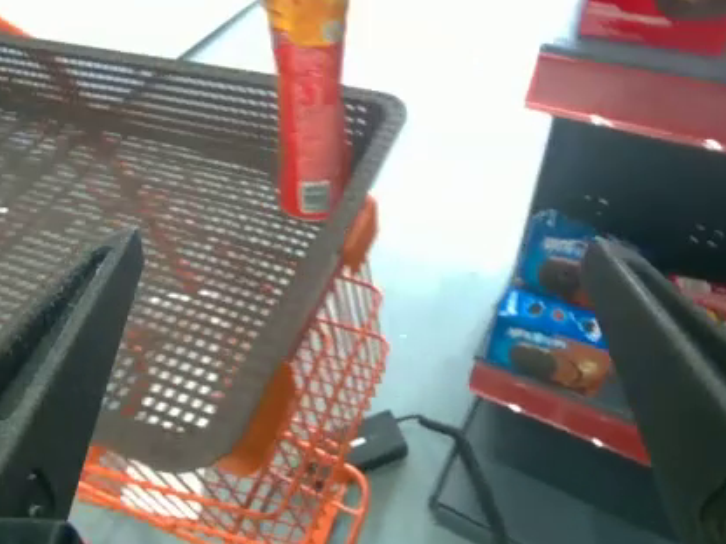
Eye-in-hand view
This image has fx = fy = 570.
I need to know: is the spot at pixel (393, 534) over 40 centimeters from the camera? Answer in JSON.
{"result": true}
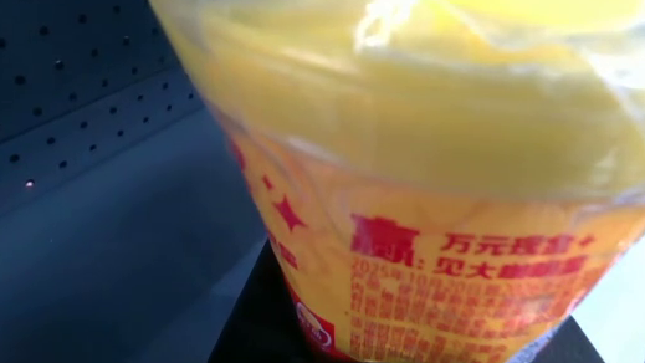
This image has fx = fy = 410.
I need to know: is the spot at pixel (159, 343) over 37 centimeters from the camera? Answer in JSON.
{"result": false}
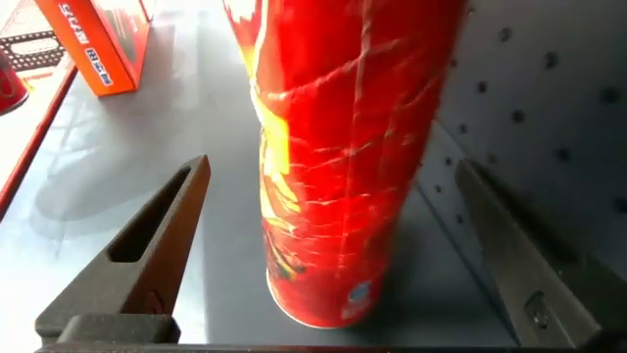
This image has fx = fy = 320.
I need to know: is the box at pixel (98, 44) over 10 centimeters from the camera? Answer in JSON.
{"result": true}
